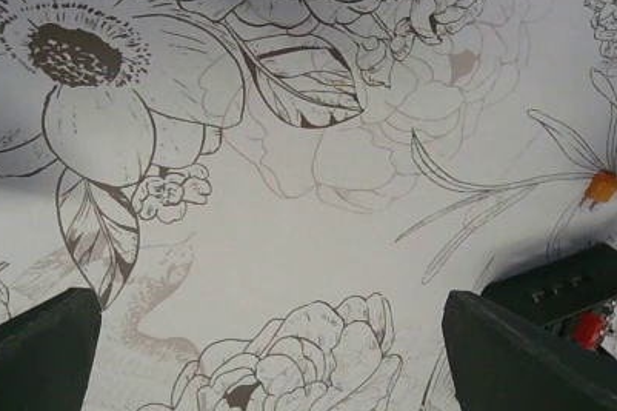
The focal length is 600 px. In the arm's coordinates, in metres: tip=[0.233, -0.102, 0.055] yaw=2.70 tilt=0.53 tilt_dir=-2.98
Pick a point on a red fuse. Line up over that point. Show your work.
Red fuse: at (590, 327)
Where the gripper would land: (181, 202)
Offset right in the image ≈ 0.187 m
Offset up in the image ≈ -0.102 m
Image right, in the arm's axes = (cos(yaw), sin(yaw)) = (cos(2.70), sin(2.70)) = (-0.904, 0.427)
Image up, in the arm's axes = (-sin(yaw), cos(yaw)) = (-0.427, -0.904)
Move = offset right · image right + offset up · image up = 0.187 · (-0.904, 0.427) + (-0.102) · (-0.427, -0.904) = (-0.125, 0.172) m
Target = tip + move = (0.233, -0.102) + (-0.125, 0.172) = (0.108, 0.070) m
Distance to move = √((-0.125)² + 0.172²) = 0.213 m
Lined up before the move (within 0.02 m)? 0.213 ≥ 0.02, so no
